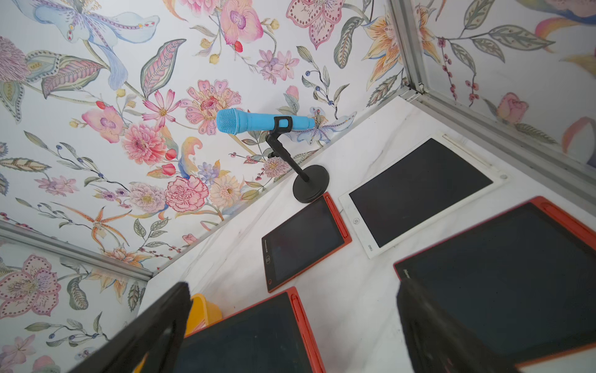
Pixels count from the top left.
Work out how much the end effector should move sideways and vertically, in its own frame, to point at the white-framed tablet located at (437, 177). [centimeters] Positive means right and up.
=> [27.4, -8.6]
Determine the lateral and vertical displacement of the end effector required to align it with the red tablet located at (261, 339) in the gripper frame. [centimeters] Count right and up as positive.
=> [-4.5, -24.5]
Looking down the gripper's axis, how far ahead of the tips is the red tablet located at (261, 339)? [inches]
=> 4.4
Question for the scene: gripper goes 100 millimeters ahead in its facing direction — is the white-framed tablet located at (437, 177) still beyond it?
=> Yep
